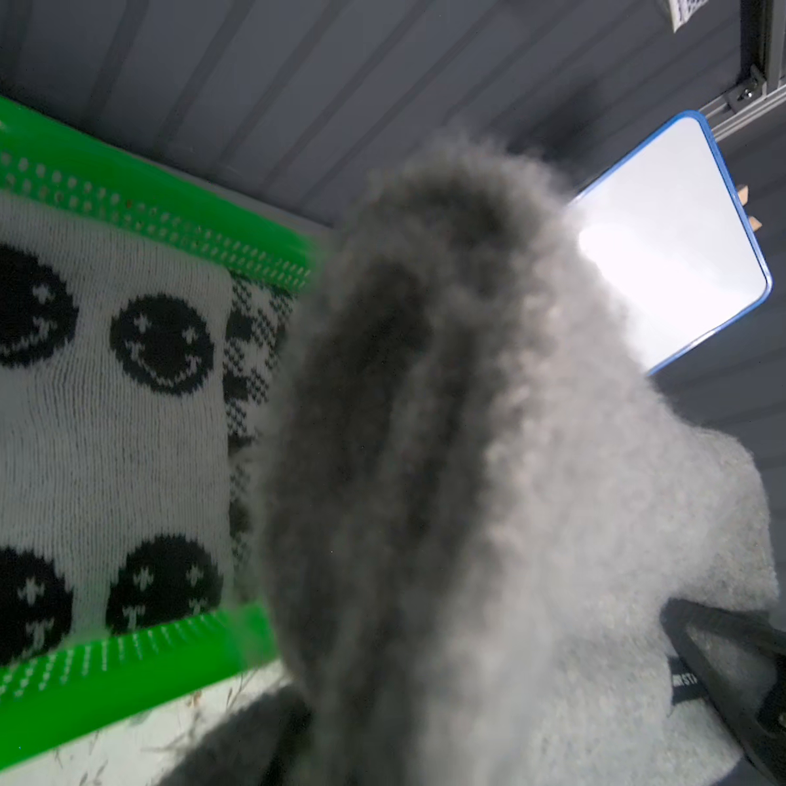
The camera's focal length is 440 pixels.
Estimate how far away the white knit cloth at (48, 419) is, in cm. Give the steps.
True size ~ 20.6 cm
Edges: (34, 653), (61, 212)
Apparent size = sqrt((61 - 34)**2 + (653 - 212)**2) = 442 px
Depth = focal length * true size / apparent size = 440 * 20.6 / 442 = 20.5 cm
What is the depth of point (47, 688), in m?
0.165
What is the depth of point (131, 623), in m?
0.221
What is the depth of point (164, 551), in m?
0.239
